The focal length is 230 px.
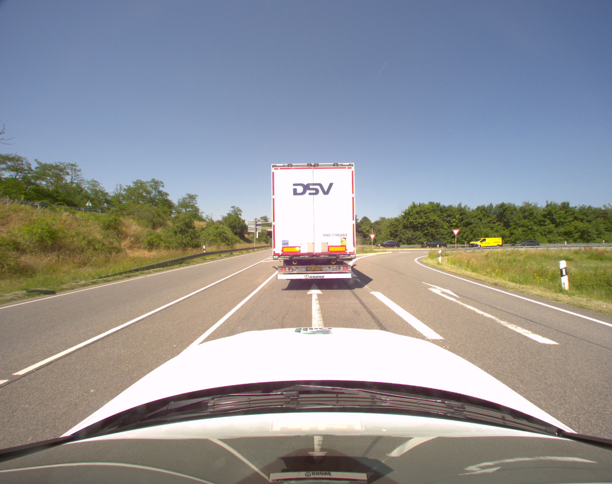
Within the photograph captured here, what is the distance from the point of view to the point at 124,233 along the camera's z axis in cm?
2255

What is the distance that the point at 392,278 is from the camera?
30.4 feet

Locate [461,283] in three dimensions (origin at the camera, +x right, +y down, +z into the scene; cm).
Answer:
(559, 156, 843)

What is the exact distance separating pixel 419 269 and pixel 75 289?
50.0 ft

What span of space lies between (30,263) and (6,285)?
6.91 ft

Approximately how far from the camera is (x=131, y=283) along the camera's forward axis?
9.25m

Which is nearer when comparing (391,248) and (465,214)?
(391,248)

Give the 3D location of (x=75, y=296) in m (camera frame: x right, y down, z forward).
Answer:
(-7.13, 1.68, 6.96)

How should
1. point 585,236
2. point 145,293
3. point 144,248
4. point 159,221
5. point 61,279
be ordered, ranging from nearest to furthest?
point 145,293 → point 61,279 → point 144,248 → point 159,221 → point 585,236

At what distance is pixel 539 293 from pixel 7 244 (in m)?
20.1

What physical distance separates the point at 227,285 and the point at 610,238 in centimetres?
7820

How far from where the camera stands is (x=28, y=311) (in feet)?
17.8

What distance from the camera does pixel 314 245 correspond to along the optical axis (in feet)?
24.6

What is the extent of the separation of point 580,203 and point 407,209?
4127 cm

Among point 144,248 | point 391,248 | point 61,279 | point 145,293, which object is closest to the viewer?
point 145,293

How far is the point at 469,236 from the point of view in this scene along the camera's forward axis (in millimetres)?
48846

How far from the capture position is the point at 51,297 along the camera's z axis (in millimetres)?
6891

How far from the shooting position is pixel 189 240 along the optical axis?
27097mm

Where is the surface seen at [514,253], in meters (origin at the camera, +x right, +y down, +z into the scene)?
(26.19, 1.63, 29.32)

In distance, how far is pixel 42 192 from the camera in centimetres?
2633

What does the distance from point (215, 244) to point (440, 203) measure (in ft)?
161

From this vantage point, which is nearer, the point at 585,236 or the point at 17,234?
the point at 17,234

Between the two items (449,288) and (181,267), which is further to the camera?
(181,267)
